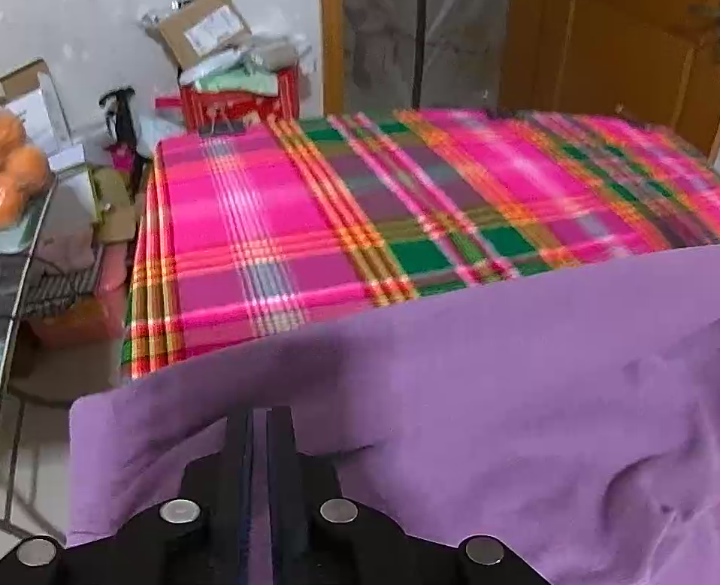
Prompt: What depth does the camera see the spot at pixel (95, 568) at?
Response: Estimated at 6.0 centimetres.

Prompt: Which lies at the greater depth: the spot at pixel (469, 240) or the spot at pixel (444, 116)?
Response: I'd go with the spot at pixel (444, 116).

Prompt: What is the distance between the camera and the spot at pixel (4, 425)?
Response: I'd estimate 84.4 centimetres.

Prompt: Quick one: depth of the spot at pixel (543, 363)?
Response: Around 21.9 centimetres.

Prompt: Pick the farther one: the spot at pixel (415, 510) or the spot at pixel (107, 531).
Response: The spot at pixel (415, 510) lies farther out.

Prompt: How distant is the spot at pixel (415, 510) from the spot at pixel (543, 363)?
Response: Roughly 9.5 centimetres in a straight line.

